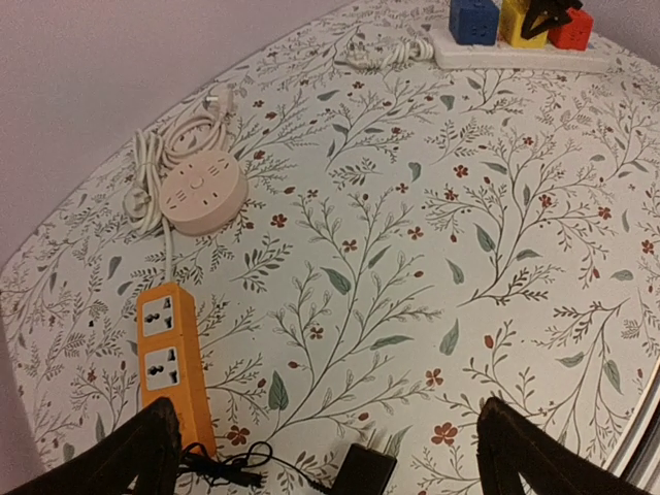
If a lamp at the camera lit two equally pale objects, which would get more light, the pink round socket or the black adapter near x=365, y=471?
The black adapter
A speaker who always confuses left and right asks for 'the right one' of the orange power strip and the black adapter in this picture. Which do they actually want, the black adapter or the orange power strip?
The orange power strip
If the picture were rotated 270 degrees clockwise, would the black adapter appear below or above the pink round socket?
Above
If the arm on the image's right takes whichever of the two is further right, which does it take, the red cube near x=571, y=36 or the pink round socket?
The red cube
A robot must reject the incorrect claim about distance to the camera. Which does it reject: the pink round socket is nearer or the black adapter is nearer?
The pink round socket is nearer
